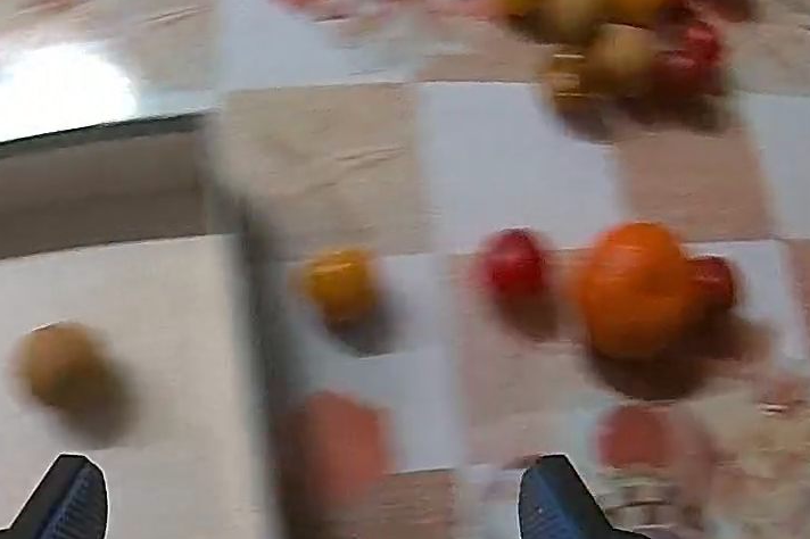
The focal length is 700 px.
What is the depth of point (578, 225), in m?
0.21
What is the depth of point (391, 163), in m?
0.22
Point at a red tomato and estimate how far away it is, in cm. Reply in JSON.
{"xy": [517, 256], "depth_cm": 18.9}
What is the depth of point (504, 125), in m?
0.22
